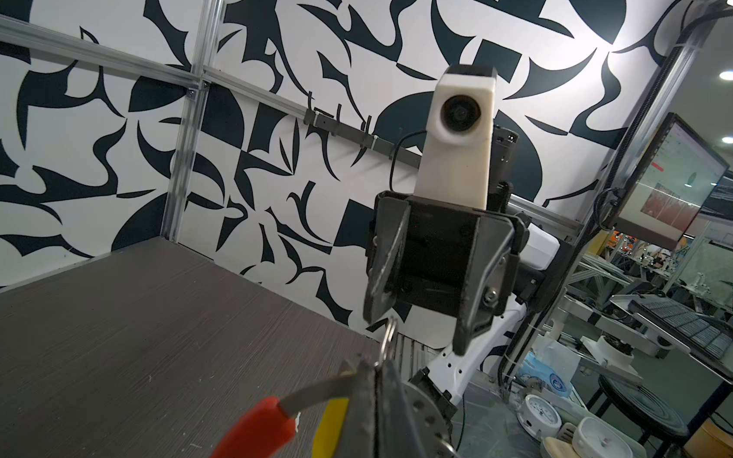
Q: I want to know how far the yellow key at <330, 433> is from the camera.
(A) 41 mm
(B) 70 mm
(C) 119 mm
(D) 203 mm
A: B
Q: What is the distance between the camera and point <433, 203>?
(A) 312 mm
(B) 510 mm
(C) 834 mm
(D) 191 mm
A: D
Q: Tell me the distance from the camera to point <142, 291>.
(A) 1794 mm
(B) 1075 mm
(C) 386 mm
(D) 644 mm
A: D
Q: depth of point <610, 149>
(A) 629 mm
(B) 325 mm
A: A
Q: Estimate the camera's range to point <588, 163>.
(A) 644 mm
(B) 180 mm
(C) 422 mm
(D) 276 mm
A: A
